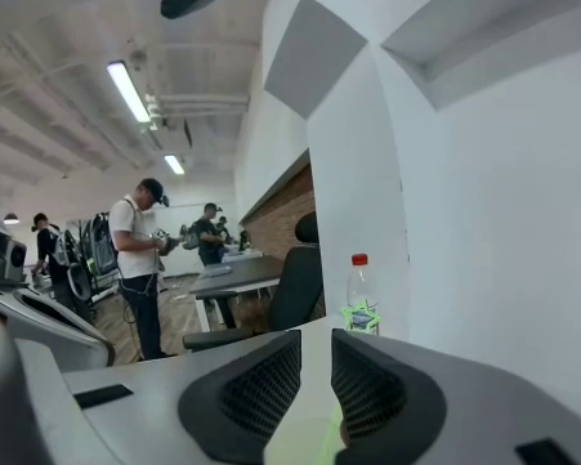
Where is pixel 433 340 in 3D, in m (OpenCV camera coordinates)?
(0.290, 0.227, 0.309)

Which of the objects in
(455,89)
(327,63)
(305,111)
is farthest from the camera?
(305,111)

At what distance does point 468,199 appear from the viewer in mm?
277

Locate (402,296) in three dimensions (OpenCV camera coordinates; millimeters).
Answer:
(211, 124, 324)

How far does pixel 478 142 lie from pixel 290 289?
0.889 metres

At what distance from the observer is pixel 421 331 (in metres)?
0.310

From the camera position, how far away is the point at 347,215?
0.470 meters

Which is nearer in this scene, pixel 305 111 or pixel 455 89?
pixel 455 89

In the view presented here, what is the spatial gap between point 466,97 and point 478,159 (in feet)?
0.409

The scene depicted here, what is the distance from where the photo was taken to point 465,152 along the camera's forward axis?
267 millimetres

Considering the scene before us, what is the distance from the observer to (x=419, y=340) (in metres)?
0.310

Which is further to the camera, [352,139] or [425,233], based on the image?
[352,139]

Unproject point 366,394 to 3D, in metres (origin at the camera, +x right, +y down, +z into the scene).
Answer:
(0.030, 0.069, 0.064)

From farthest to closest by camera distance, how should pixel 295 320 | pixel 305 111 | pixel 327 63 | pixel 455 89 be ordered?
pixel 295 320, pixel 305 111, pixel 327 63, pixel 455 89

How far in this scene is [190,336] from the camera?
580 mm

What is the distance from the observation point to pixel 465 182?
0.908ft

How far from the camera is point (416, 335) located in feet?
1.019

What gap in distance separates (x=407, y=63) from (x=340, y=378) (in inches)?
21.38

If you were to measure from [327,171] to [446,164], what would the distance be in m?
0.307

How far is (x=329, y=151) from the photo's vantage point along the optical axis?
20.19 inches

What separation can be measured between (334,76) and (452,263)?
52.6cm

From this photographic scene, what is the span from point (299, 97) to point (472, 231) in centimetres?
57.9

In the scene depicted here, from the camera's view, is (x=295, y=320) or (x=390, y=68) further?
(x=295, y=320)
